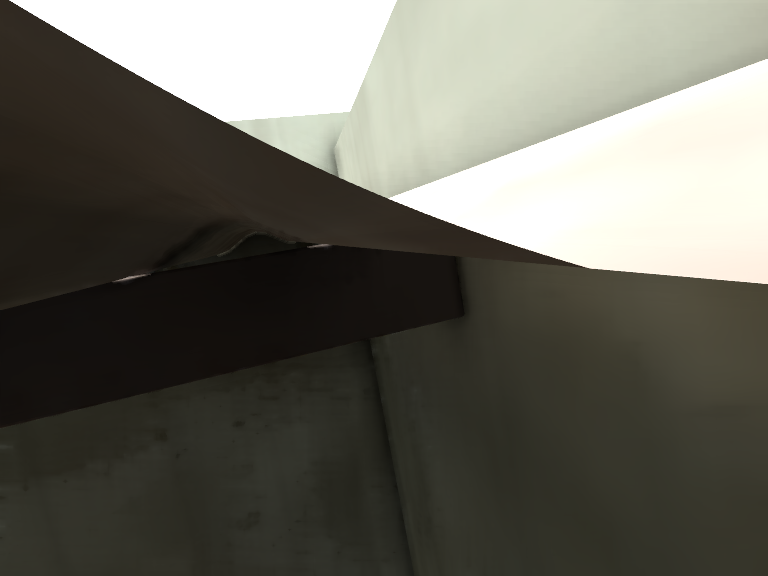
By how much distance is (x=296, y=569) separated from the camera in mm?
527

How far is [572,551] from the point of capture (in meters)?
0.17

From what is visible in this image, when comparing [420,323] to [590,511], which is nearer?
[590,511]

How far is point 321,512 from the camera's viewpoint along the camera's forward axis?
1.750 ft

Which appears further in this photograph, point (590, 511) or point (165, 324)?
point (165, 324)

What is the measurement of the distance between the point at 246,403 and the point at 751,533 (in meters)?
0.50

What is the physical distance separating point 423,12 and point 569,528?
27.1cm

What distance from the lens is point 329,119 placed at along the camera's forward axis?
51.4cm

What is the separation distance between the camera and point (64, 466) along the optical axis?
44.8 centimetres

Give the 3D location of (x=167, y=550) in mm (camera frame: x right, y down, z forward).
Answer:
(-282, 341, 482)

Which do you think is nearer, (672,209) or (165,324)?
(672,209)

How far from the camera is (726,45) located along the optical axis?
0.264 feet

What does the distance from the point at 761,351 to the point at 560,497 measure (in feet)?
0.39

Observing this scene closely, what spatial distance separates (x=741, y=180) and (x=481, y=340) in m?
0.19

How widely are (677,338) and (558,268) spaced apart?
4.7 centimetres

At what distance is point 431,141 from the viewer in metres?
0.23

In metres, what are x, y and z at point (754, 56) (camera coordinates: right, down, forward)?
(0.077, -0.048, 0.077)

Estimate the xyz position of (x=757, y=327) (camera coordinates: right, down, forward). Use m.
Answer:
(0.086, 0.009, 0.085)

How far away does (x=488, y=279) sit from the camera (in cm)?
19.4

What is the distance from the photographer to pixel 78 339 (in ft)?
0.57

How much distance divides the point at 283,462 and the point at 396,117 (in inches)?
18.38

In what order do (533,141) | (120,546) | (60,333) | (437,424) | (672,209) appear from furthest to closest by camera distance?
(120,546) > (437,424) > (60,333) > (533,141) > (672,209)

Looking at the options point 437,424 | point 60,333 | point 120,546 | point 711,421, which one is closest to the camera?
point 711,421
